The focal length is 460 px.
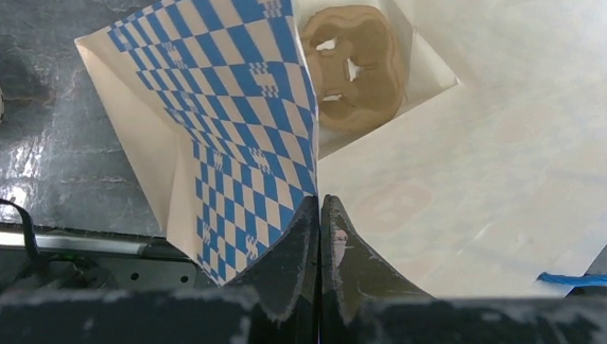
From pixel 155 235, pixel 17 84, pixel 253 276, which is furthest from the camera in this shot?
pixel 155 235

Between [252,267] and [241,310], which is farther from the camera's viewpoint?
[252,267]

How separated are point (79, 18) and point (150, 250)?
192 mm

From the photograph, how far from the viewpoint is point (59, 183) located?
36.2 cm

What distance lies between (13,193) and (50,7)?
141 millimetres

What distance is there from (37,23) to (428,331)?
0.392 meters

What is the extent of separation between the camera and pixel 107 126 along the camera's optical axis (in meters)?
0.370

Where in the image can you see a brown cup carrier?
(352, 65)

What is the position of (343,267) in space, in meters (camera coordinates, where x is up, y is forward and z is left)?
(-0.018, 0.090, -0.008)

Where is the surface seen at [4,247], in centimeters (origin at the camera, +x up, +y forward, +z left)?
(-5.6, 35.0, 22.0)

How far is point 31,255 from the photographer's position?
1.093 feet

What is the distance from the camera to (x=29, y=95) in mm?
347

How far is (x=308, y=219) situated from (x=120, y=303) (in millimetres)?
88

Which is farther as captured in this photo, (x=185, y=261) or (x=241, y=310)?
(x=185, y=261)

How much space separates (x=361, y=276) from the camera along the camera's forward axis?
85 millimetres

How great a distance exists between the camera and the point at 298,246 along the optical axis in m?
0.102

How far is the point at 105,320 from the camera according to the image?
0.110ft

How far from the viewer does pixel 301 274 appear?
8.7 centimetres
